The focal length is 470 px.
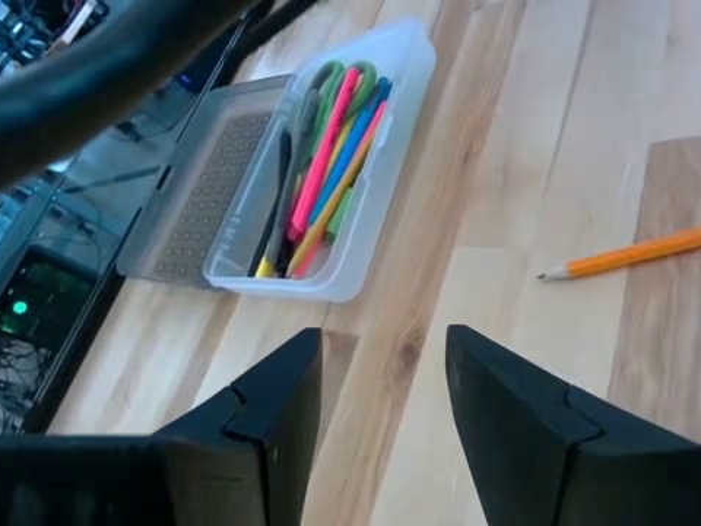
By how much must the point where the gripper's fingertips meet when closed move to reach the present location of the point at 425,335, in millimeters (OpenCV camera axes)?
(31, 18, 139)

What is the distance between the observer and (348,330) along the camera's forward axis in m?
0.28

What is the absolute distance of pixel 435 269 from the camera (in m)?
0.27

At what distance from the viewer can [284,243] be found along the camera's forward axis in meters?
0.34

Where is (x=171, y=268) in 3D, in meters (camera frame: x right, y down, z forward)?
(-0.161, 0.005, 0.421)

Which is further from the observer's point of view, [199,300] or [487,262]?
[199,300]

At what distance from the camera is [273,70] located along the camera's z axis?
545 millimetres

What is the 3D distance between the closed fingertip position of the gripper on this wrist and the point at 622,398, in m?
0.12

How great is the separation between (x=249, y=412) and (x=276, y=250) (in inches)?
10.95

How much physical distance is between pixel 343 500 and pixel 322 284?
11.2 cm

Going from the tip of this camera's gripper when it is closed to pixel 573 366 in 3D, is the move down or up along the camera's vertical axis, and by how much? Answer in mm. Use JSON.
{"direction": "down", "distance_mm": 23}

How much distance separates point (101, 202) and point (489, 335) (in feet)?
11.54

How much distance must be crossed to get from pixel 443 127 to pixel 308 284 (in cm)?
14.1

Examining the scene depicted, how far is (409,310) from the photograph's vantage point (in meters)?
0.26

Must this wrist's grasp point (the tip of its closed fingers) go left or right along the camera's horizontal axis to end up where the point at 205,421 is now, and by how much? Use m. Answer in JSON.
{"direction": "left", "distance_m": 0.028}

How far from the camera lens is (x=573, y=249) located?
0.22m

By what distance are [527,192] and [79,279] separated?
9.217 ft

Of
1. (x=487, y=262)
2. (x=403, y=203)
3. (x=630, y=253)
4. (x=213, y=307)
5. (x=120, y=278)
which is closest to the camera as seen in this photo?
(x=630, y=253)

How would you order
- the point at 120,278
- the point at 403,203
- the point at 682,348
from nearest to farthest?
the point at 682,348 < the point at 403,203 < the point at 120,278

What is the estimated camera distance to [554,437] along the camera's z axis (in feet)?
0.20

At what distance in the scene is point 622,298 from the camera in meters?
0.20

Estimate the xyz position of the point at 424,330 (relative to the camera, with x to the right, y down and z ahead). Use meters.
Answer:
(0.039, 0.036, 0.250)

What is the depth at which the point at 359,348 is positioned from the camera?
27.1 centimetres

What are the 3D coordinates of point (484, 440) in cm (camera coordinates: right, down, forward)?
(2.4, 3.2, 8.4)

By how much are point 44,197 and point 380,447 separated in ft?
11.06

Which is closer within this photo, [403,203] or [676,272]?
[676,272]

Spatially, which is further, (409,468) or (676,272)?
(409,468)
